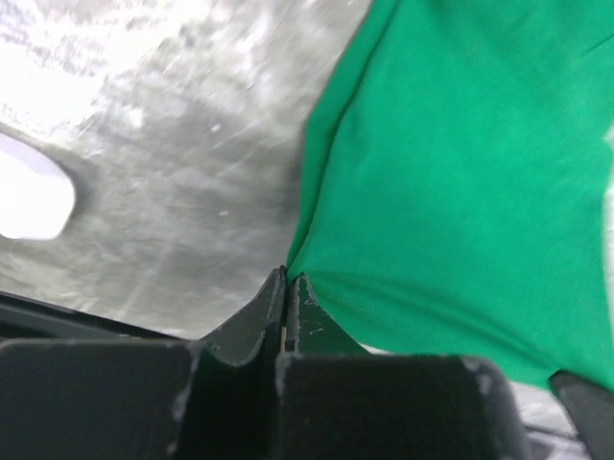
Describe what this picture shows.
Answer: A dark gripper is at the edge of a piece of bright green fabric on a shiny grey surface, with a rounded white object at the left.
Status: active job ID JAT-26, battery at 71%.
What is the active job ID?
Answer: JAT-26
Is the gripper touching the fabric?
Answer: Yes, it is.
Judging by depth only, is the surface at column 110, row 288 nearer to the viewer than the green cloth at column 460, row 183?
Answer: yes
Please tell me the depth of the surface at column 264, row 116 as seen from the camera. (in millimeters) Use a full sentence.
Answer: Relative to the camera, the surface at column 264, row 116 sits at a depth of 182 millimetres.
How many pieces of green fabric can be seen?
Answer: There is one piece of green fabric.
